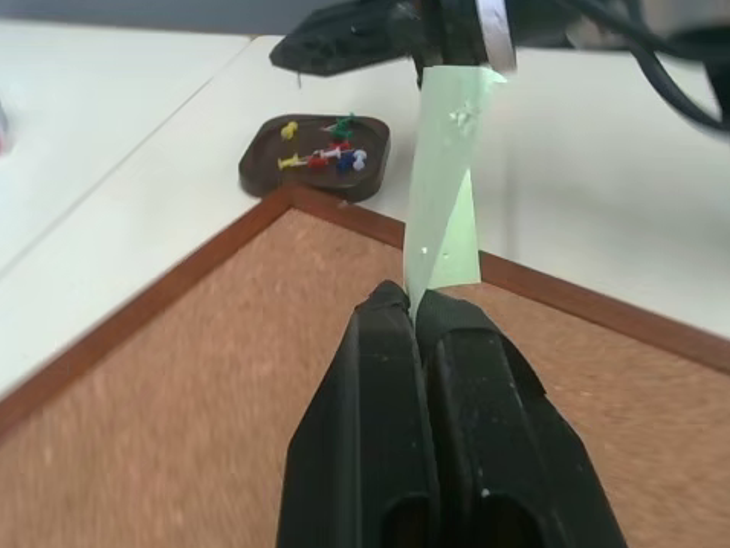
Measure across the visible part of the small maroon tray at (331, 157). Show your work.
Real size ≈ 8.7 cm
Opposite edges: (245, 153), (385, 160)
Size in pixels = √((385 − 245)² + (160 − 153)²) = 140 px
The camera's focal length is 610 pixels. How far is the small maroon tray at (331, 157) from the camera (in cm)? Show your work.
Distance from the camera = focal length × real size / size in pixels = 610 × 8.7 / 140 = 37.9 cm
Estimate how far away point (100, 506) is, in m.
0.201
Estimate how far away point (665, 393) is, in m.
0.225
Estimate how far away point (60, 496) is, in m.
0.204
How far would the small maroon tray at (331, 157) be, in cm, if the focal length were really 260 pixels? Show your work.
Distance from the camera = focal length × real size / size in pixels = 260 × 8.7 / 140 = 16.2 cm
